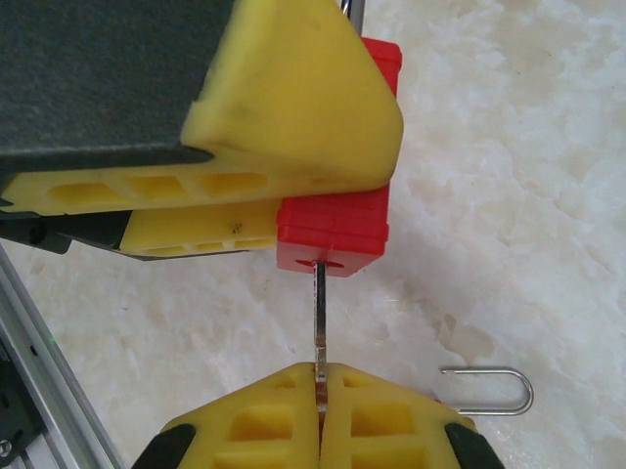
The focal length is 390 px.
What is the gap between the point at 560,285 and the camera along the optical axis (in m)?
0.261

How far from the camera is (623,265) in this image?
254 mm

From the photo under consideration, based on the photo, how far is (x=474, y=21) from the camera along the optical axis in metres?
0.309

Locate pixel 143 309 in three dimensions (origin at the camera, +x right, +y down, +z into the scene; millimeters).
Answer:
(-151, 63, 341)

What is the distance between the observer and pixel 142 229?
0.330 ft

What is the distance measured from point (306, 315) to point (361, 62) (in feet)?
0.844

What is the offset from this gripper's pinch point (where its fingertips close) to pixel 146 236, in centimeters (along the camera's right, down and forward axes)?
(-4.4, -3.6, 0.7)

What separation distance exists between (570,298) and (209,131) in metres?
0.288

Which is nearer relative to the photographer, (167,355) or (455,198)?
(455,198)

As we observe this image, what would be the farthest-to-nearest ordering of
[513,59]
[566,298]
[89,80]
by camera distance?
1. [513,59]
2. [566,298]
3. [89,80]

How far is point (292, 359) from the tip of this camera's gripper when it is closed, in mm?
215

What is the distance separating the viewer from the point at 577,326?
10.03 inches

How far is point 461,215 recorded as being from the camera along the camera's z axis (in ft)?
0.939

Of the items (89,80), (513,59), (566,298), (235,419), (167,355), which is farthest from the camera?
(167,355)

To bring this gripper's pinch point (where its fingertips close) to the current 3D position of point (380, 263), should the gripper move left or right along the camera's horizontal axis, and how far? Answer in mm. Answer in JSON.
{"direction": "right", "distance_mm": 51}

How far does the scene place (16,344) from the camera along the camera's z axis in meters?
0.376

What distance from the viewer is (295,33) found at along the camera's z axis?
5.4 cm

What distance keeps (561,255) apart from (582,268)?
15mm

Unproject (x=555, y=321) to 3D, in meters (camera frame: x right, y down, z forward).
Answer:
(0.164, 0.057, 0.259)

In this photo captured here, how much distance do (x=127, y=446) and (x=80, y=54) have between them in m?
0.364

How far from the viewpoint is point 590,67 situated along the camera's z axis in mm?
280

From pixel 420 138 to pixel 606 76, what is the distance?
0.137 m

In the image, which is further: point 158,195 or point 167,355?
point 167,355

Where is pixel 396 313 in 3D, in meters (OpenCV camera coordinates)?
(0.062, 0.055, 0.286)

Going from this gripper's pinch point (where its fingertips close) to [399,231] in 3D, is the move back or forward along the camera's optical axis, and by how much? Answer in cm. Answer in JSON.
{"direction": "forward", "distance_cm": 20.2}

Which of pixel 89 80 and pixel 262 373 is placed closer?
pixel 89 80

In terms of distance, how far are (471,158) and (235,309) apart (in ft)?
0.729
